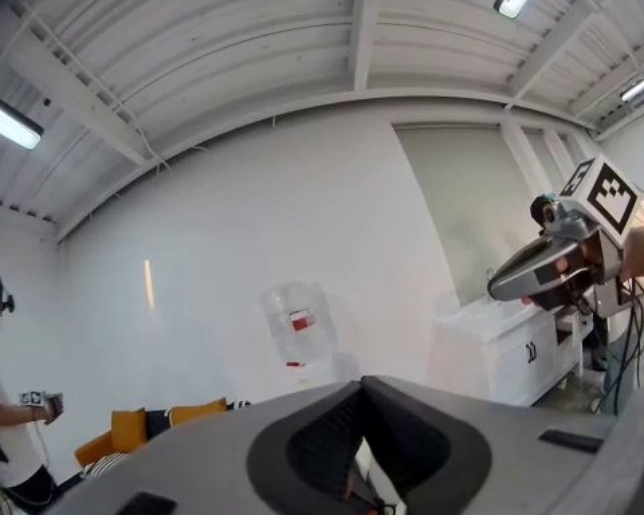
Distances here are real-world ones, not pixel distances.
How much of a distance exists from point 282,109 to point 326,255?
1238mm

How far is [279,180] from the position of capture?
58.94 inches

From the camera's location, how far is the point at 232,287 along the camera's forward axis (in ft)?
4.461

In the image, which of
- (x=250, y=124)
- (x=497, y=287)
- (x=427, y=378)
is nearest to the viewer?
(x=497, y=287)

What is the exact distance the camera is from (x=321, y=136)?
1561 millimetres

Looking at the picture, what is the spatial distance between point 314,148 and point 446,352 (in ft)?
5.904

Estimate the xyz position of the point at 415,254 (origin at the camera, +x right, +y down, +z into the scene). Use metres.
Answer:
(0.645, -0.032, 1.313)

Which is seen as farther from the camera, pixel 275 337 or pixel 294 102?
pixel 294 102

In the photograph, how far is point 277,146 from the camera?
1.565 m

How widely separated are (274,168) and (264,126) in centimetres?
47.7

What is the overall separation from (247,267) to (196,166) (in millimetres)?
1061

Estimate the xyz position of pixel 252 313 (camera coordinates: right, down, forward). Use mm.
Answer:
(-472, 367, 1312)

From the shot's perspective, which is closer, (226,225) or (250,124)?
(226,225)

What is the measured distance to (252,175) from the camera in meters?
1.527

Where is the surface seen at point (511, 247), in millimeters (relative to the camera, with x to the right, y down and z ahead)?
(1708, -139, 1380)

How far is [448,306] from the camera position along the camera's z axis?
1220 mm

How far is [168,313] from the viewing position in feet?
4.459

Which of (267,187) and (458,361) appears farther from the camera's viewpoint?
(267,187)

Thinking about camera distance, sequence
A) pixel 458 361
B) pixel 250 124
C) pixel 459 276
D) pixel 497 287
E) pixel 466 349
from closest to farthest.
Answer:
pixel 497 287
pixel 466 349
pixel 458 361
pixel 459 276
pixel 250 124

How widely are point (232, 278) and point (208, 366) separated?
2.197ft

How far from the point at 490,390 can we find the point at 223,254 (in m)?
1.847

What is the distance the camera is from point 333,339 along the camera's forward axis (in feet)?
4.045

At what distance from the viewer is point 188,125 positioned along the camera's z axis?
1.448m
